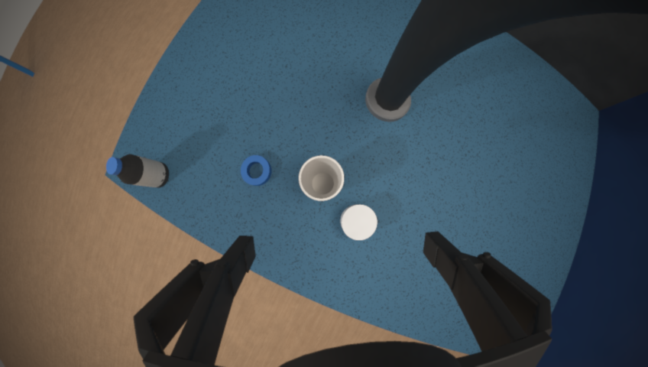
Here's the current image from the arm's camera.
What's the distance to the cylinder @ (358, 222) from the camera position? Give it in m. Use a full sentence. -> The distance from the camera to the cylinder @ (358, 222) comes out to 0.44 metres.
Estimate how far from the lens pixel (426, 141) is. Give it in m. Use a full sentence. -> The camera is separated from pixel (426, 141) by 0.50 metres.
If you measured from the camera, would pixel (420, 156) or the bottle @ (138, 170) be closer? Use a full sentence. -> Looking at pixel (420, 156) and the bottle @ (138, 170), the camera sits closer to the bottle @ (138, 170).
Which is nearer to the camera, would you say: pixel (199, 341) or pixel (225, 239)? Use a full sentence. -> In the depth comparison of pixel (199, 341) and pixel (225, 239), the closer one is pixel (199, 341).
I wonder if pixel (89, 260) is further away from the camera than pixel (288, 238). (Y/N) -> Y
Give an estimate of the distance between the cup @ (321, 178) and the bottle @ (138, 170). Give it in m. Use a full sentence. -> Measured in 3D, the distance from the cup @ (321, 178) to the bottle @ (138, 170) is 0.34 metres.
